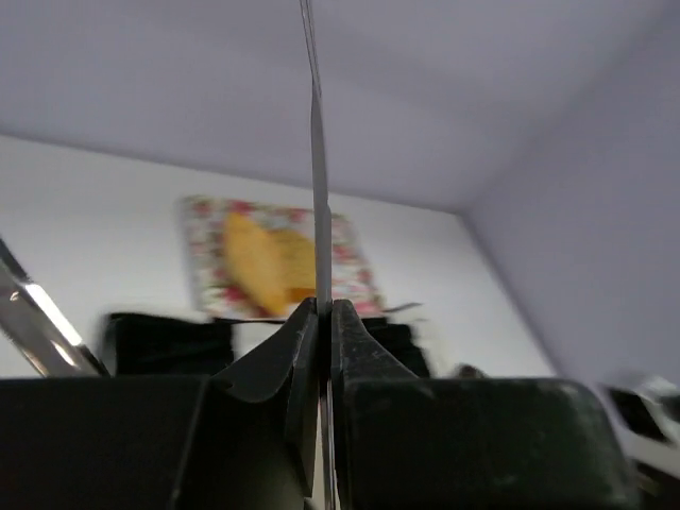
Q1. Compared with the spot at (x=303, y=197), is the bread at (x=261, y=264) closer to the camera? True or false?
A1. true

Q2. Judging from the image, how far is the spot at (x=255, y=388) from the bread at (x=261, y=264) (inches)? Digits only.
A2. 19.0

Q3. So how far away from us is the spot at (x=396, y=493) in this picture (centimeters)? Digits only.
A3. 2.9

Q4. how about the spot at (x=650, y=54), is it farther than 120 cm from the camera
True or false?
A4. false

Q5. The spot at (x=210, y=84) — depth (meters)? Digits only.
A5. 0.565

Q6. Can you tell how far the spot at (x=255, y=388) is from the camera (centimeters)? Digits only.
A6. 6.9

